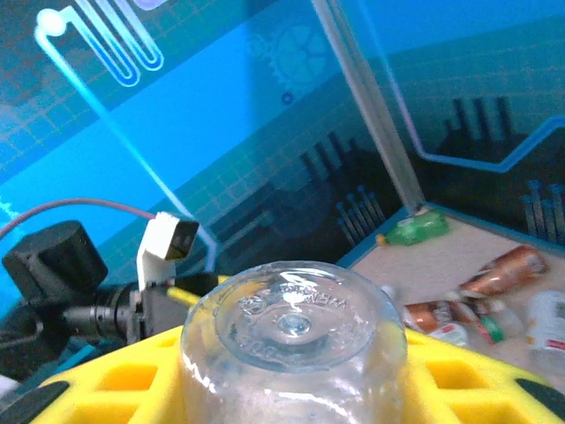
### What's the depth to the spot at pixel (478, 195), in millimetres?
742 millimetres.

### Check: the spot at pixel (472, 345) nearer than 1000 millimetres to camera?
Yep.

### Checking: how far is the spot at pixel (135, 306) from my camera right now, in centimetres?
29.7 centimetres.

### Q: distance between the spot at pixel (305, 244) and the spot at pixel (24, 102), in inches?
25.2 inches.

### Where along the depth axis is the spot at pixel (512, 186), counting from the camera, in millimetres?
646 millimetres.

